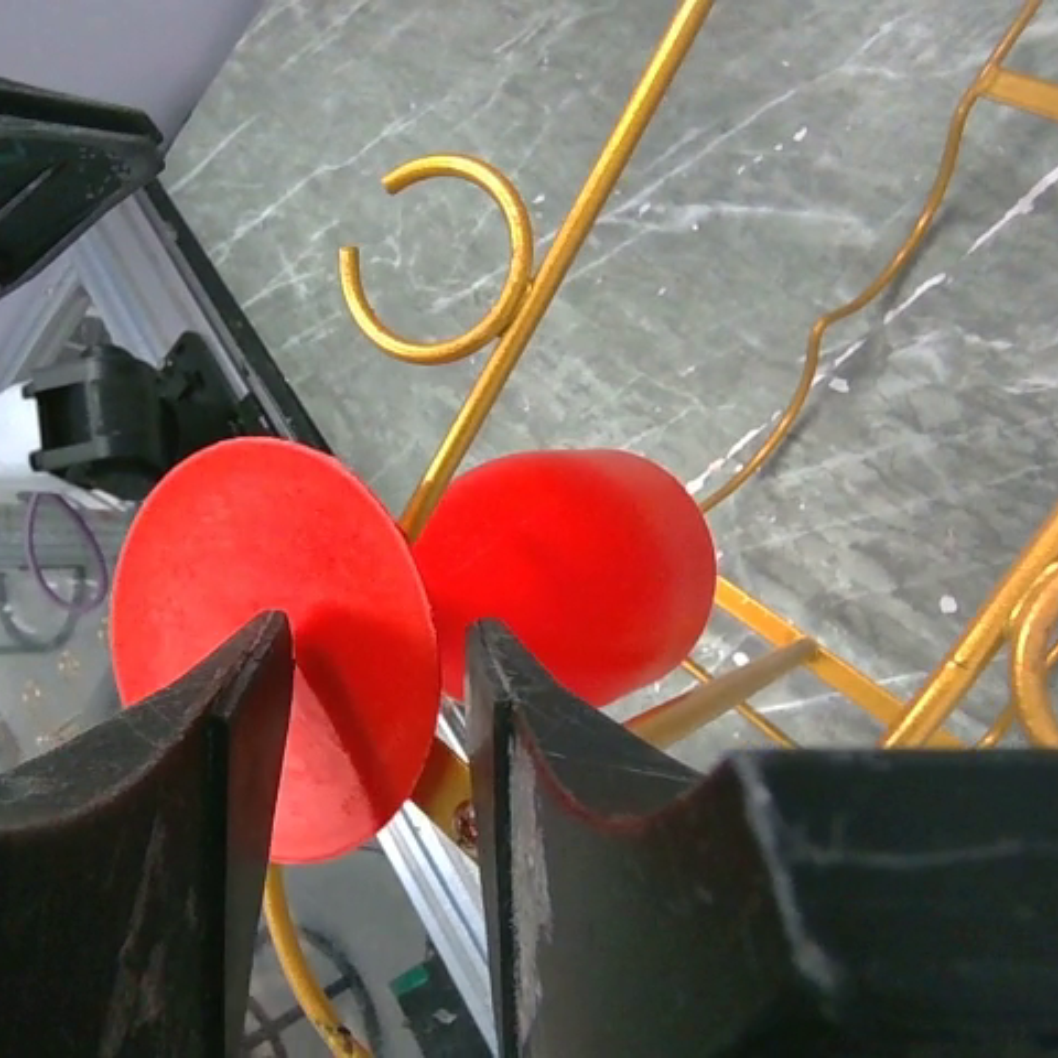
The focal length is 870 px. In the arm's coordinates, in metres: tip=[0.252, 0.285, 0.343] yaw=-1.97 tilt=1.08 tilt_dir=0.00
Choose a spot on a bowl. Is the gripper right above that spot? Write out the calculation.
Bowl: pixel (571, 574)
Spot straight below the gripper: (393, 620)
Gap right in the picture ≈ -0.005 m (as if seen from straight overhead; perspective puts the point's pixel right of the landing spot)
Gap up in the picture ≈ 0.010 m
Picture right, in the arm's axes = (cos(yaw), sin(yaw)) = (cos(-1.97), sin(-1.97)) = (-0.389, -0.921)
Picture up, in the arm's axes = (-sin(yaw), cos(yaw)) = (0.921, -0.389)
Move = gap right · picture right + gap up · picture up = -0.005 · (-0.389, -0.921) + 0.010 · (0.921, -0.389) = (0.011, 0.001) m
Goal = tip + move = (0.252, 0.285) + (0.011, 0.001) = (0.263, 0.286) m
Distance to move = √(0.011² + 0.001²) = 0.011 m
Lined up (within 0.02 m)? 0.011 < 0.02, so yes
